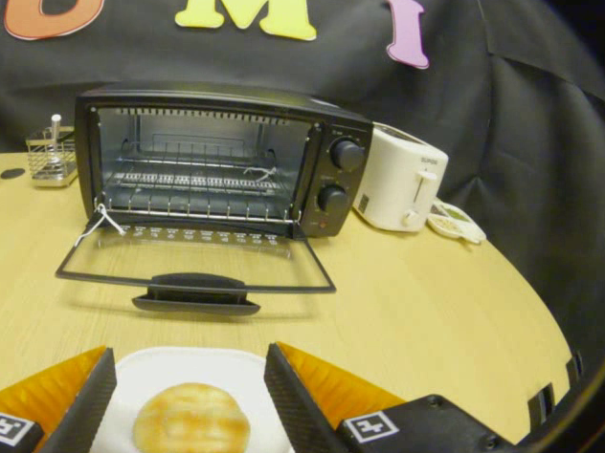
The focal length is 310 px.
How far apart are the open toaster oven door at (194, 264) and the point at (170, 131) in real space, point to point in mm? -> about 295 millimetres
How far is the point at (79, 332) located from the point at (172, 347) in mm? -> about 86 millimetres
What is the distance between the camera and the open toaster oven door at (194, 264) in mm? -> about 336 millimetres
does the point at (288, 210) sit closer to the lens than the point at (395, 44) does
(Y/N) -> Y
